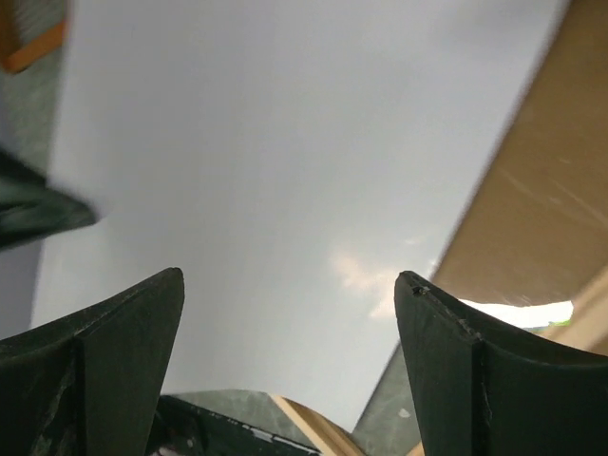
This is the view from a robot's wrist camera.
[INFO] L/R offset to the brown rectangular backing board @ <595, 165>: Right by 6.8 in.
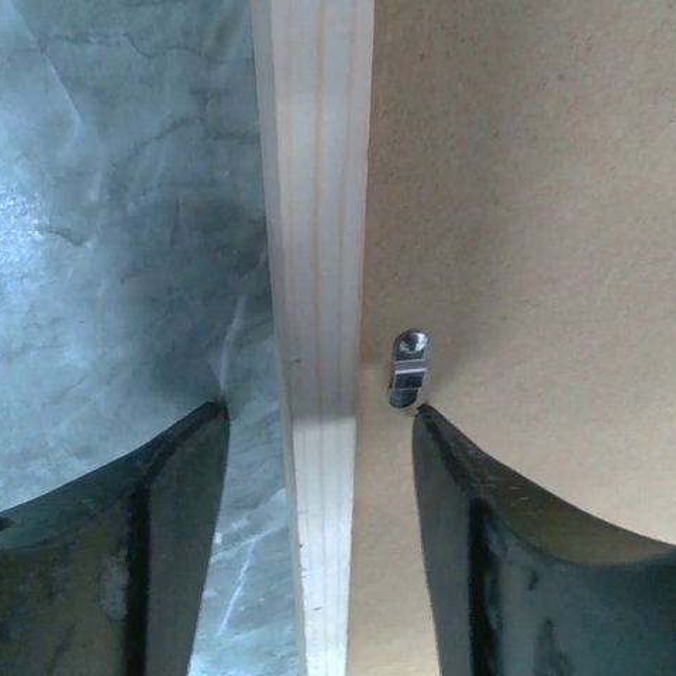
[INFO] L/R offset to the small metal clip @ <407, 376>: Right by 0.9 in.
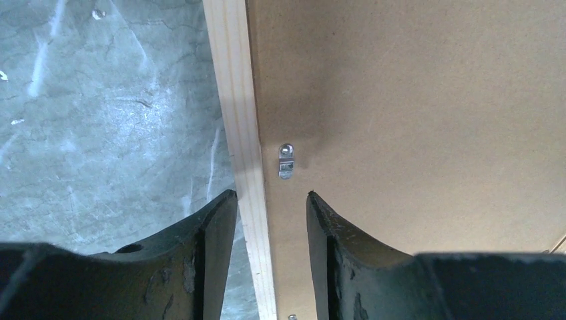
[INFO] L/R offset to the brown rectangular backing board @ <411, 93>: Right by 2.9 in.
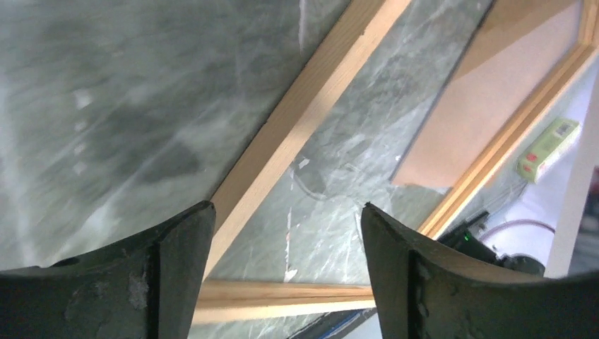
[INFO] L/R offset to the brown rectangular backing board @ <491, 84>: Right by 7.8 in.
